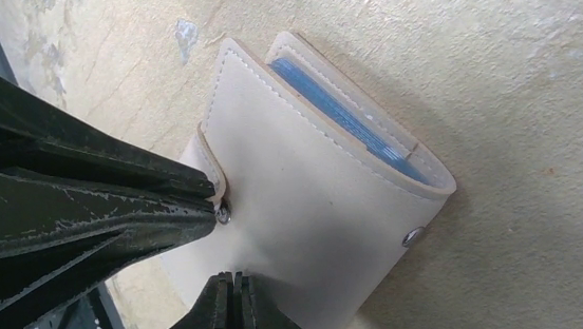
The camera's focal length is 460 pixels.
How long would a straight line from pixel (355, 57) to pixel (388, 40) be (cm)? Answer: 1.1
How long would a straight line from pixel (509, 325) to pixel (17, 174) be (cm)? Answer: 11.6
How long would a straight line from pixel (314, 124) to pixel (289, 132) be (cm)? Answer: 0.9
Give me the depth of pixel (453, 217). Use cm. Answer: 12.1
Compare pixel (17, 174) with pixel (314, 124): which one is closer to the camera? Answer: pixel (17, 174)
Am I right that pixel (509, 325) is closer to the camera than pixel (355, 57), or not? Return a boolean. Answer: True
